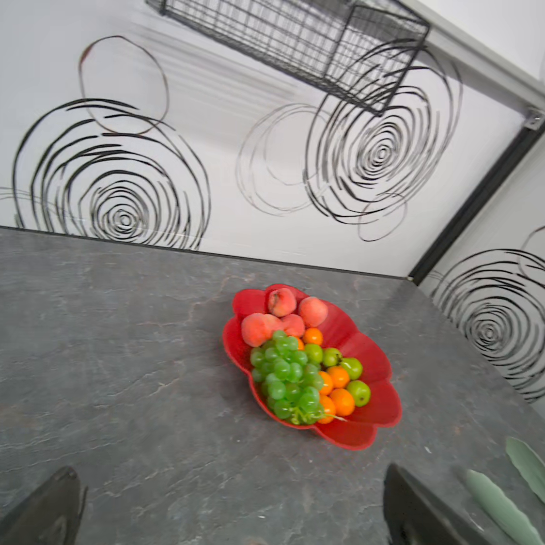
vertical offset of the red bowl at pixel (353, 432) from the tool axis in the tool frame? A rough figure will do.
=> 22 centimeters down
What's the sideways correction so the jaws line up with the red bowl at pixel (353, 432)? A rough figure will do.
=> 14 centimeters to the right
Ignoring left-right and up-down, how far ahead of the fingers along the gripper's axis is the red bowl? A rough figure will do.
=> approx. 21 centimeters
